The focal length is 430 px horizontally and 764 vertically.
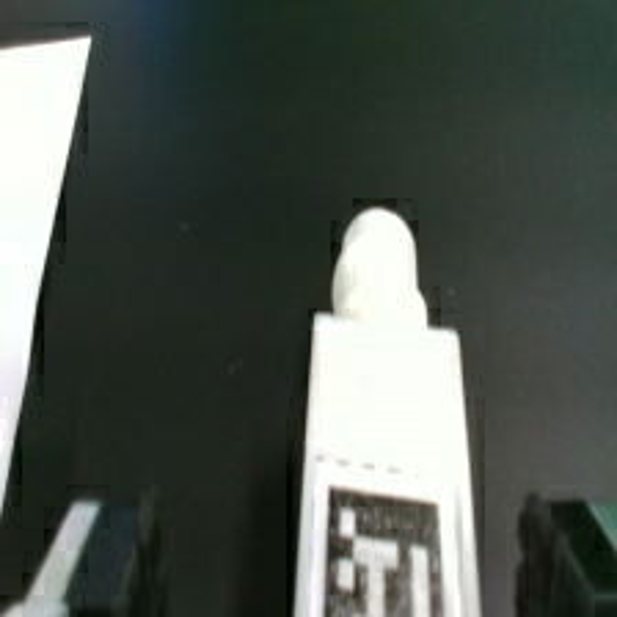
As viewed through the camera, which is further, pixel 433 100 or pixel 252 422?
pixel 433 100

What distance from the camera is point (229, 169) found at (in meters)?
0.156

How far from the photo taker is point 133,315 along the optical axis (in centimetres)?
13.2

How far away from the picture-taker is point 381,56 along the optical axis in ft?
0.591

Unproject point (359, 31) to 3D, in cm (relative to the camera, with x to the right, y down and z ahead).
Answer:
(2.0, -6.6, 18.7)

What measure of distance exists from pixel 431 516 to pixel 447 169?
0.318ft

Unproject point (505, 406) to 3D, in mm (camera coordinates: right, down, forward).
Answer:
(53, 16, 120)

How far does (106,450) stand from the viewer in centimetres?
11.6

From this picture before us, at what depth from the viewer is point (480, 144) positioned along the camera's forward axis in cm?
16.0

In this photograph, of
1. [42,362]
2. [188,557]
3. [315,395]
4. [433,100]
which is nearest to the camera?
[315,395]

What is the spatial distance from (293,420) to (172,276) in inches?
1.94

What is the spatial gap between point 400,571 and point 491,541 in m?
0.046

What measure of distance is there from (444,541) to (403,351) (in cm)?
2.2

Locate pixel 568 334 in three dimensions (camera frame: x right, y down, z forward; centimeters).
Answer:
(7.5, 0.5, 12.8)

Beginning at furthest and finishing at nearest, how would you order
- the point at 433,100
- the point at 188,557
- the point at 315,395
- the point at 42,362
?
1. the point at 433,100
2. the point at 42,362
3. the point at 188,557
4. the point at 315,395

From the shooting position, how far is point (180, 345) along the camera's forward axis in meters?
0.128

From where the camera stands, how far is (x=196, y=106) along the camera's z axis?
6.66 inches

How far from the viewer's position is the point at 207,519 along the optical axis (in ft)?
0.356

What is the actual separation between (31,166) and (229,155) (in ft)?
0.232

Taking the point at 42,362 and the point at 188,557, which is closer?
the point at 188,557

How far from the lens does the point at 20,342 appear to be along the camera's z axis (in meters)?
0.128

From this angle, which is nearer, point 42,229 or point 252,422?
point 252,422

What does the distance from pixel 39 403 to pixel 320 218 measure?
8.8 cm
